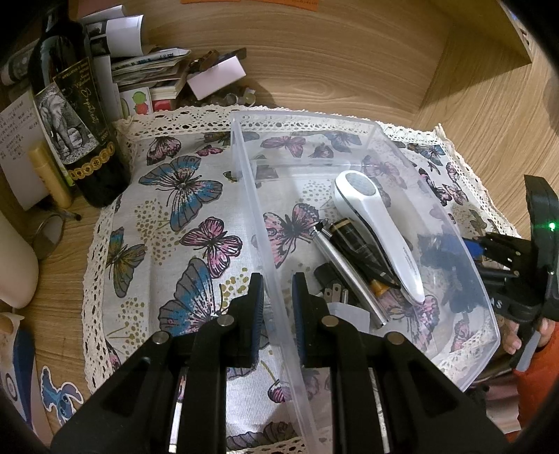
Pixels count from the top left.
is the butterfly cloth at (182,217) more distant from the lens than the silver pen at (349,276)
True or false? true
Looking at this photo, what's the depth of the plug at (332,290)? Answer in a sentence. The z-distance from the camera to the plug at (332,290) is 15.6 centimetres.
How much farther off is the spot at pixel (153,229) than the spot at pixel (420,384)? Answer in a sentence. Along the viewing axis, the spot at pixel (153,229) lies beyond the spot at pixel (420,384) by 13.1 centimetres.
Tell me by how much the black tube at (360,244) is farther from the camera than the spot at pixel (126,370). Answer in a sentence. The depth of the black tube at (360,244) minus the depth of the spot at pixel (126,370) comes out to 13.7 centimetres.
